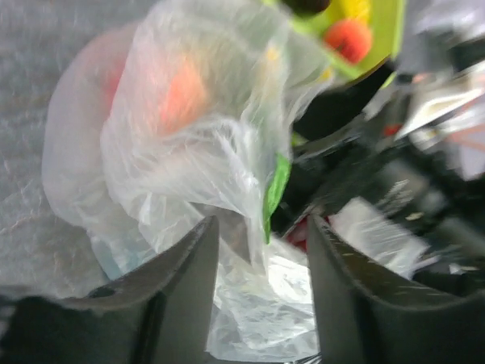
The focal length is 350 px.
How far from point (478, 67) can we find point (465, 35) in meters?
0.018

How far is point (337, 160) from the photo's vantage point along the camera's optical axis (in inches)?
7.49

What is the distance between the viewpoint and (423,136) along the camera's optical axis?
0.693ft

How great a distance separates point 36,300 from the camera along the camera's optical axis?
0.132 ft

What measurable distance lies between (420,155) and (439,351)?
0.652 feet

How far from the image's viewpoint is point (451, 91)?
7.20 inches

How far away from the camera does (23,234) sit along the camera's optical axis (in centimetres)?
25.9

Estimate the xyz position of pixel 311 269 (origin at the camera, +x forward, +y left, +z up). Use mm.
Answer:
(138, -28, -35)

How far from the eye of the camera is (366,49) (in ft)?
1.465

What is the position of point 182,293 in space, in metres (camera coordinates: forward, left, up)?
(0.088, 0.015, -0.028)

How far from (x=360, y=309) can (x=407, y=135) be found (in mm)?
162

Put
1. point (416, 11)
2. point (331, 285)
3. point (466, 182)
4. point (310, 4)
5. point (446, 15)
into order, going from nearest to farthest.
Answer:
point (331, 285), point (446, 15), point (466, 182), point (310, 4), point (416, 11)

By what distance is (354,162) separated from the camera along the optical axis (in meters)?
0.181

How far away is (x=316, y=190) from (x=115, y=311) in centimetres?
16.6

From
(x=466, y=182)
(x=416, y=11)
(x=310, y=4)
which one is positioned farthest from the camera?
(x=416, y=11)

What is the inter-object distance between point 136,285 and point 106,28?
0.299m

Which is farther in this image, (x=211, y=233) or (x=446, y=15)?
(x=446, y=15)

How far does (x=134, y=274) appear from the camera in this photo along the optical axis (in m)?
0.090

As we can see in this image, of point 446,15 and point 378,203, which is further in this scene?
point 378,203

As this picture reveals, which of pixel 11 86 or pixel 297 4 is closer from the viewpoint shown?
pixel 11 86

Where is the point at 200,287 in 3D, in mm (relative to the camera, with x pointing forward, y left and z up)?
(111, 13, -33)

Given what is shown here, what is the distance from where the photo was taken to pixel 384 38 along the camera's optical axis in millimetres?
474

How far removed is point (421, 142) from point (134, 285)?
0.198 m
